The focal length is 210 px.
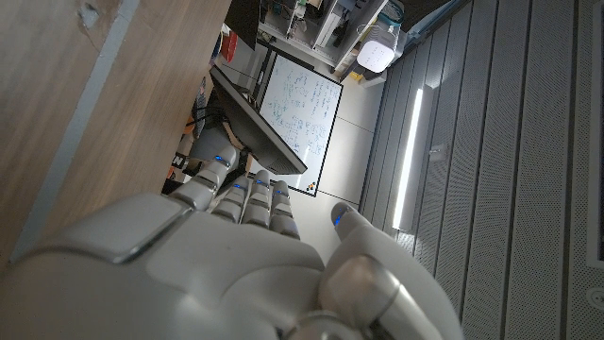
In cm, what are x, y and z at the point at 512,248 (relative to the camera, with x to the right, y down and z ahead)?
(114.6, 36.3, 111.5)

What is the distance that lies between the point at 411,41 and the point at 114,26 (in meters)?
3.050

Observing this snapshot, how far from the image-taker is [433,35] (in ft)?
7.326

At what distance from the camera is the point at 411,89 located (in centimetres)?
233.4

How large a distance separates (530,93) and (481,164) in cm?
44.7

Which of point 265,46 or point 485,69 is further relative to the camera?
point 265,46

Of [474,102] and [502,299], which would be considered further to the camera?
[474,102]

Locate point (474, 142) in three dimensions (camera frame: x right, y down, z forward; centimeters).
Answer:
(125.5, -21.7, 148.9)

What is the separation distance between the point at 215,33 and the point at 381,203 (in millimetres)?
2188

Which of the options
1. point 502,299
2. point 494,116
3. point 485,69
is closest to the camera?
point 502,299

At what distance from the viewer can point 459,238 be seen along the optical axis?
1395 mm

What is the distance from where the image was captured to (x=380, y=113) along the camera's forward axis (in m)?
2.757

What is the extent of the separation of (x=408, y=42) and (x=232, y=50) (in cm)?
229.8

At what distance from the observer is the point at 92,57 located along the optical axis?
7.03 inches

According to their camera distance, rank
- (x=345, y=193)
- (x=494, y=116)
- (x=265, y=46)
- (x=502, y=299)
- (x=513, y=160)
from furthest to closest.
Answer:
(x=345, y=193)
(x=265, y=46)
(x=494, y=116)
(x=513, y=160)
(x=502, y=299)

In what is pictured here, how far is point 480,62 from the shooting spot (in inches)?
63.67

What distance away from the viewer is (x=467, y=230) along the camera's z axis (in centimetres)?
135.6

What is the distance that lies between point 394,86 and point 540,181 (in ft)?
6.234

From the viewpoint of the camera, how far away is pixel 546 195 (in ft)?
3.451

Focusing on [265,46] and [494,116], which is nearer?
[494,116]

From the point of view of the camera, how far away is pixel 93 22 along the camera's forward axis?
0.557 ft

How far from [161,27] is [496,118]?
1875 mm

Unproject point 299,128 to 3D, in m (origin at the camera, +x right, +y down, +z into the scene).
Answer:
(0.017, -0.446, 2.185)
